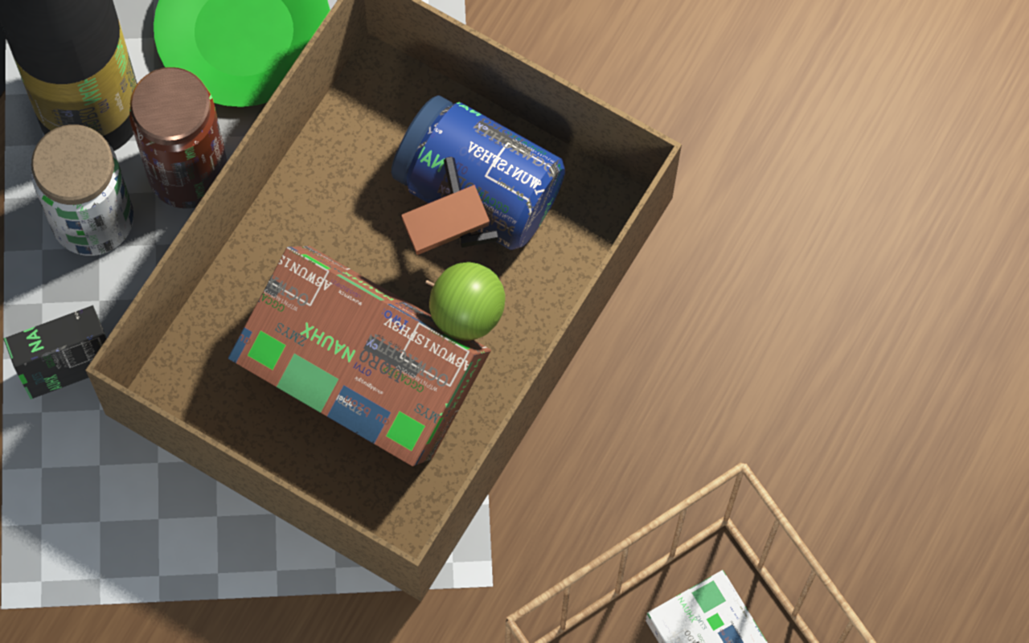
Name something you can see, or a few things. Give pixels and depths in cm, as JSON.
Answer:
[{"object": "jar", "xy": [483, 162], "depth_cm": 228.2}]

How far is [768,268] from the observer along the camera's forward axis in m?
2.35

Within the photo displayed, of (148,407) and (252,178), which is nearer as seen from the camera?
(148,407)

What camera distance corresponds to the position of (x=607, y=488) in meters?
2.29

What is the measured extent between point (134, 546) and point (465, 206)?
0.38 meters

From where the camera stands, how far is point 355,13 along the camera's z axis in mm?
2345

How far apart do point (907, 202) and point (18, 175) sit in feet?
2.43

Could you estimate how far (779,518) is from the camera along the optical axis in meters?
2.11

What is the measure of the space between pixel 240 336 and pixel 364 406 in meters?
0.12

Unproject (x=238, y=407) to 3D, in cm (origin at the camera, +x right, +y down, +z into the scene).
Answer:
(-22.4, 6.9, 230.4)

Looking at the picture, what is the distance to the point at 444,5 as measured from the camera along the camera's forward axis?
2.42 m

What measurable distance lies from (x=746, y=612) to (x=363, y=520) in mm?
314

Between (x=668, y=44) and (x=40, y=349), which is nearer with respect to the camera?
(x=40, y=349)

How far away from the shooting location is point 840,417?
2309mm

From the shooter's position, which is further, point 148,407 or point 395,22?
point 395,22

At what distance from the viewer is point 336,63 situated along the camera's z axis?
237.1cm

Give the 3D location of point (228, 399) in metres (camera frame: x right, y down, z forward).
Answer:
(-0.232, 0.064, 2.305)

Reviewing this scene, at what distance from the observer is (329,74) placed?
2368 mm
